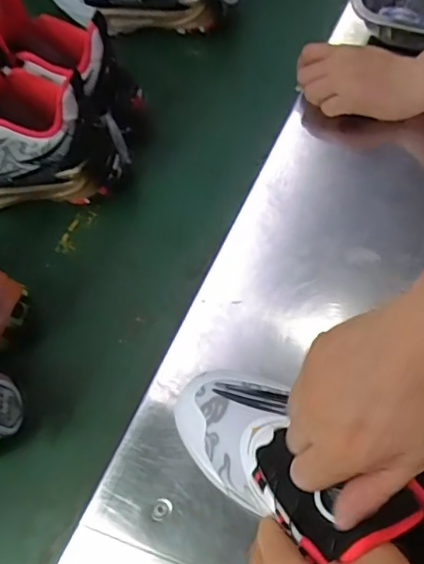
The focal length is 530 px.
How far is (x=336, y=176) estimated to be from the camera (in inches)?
21.74

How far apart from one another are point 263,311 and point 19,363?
234mm

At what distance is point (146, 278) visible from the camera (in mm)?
577

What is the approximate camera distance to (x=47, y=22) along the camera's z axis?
64.7 centimetres

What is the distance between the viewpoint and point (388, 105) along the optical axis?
1.836 ft

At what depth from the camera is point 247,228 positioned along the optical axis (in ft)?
1.755

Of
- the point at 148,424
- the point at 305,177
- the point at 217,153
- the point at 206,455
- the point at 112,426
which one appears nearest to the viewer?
the point at 206,455

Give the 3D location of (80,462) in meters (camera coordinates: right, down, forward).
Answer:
(-0.112, 0.162, 0.478)

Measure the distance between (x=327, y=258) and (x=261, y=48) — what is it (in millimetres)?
380

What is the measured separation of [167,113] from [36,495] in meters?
0.444

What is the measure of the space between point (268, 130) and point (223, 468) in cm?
45.1

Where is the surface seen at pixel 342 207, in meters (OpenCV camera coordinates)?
(0.131, -0.071, 0.524)

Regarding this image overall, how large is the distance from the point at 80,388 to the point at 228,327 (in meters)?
0.152

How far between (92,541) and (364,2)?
61.9 centimetres

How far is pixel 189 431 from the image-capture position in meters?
0.387

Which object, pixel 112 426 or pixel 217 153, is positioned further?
pixel 217 153

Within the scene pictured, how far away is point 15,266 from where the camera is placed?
0.607 meters

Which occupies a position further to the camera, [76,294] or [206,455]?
[76,294]

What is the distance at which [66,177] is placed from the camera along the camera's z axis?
23.87 inches

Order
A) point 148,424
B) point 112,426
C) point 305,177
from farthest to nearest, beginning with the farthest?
1. point 305,177
2. point 112,426
3. point 148,424

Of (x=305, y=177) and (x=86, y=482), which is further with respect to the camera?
(x=305, y=177)

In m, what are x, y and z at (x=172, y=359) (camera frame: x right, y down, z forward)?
(-0.032, 0.072, 0.479)

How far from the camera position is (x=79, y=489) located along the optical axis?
1.526ft
